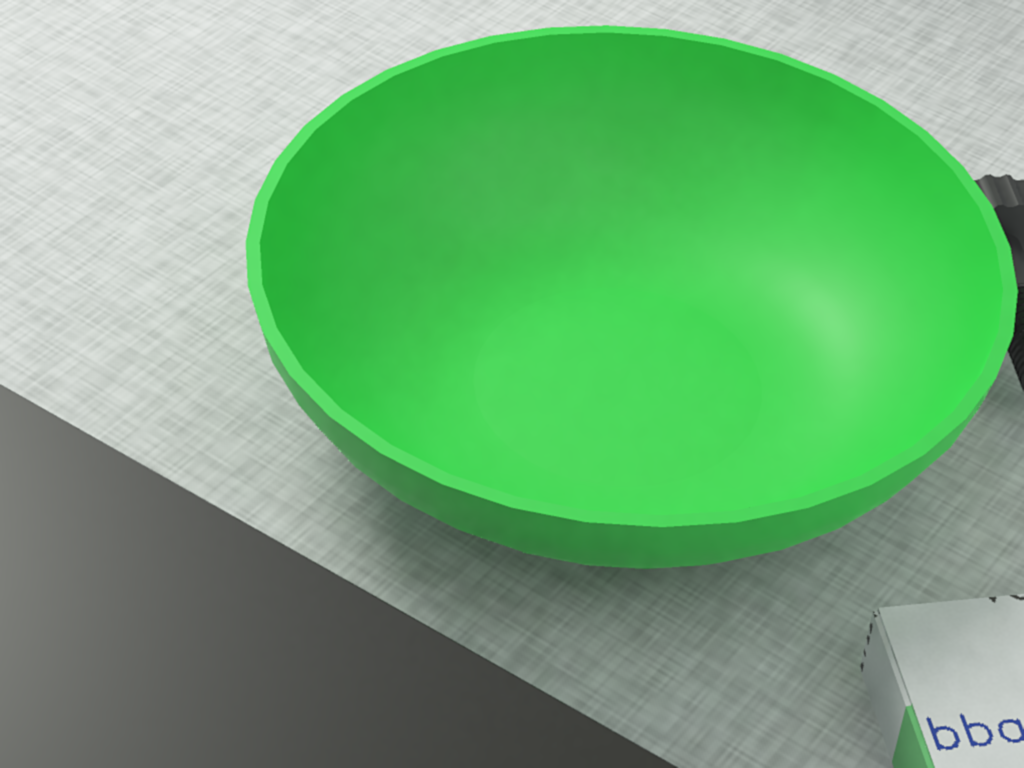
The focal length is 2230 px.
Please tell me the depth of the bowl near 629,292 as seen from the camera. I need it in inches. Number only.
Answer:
20.6
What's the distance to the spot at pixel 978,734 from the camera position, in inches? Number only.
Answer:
16.3
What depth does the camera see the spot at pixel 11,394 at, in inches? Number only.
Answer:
17.3
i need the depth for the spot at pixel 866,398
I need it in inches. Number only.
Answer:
19.4
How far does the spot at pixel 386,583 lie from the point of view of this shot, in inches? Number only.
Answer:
18.2
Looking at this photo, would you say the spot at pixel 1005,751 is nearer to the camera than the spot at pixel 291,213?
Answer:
yes
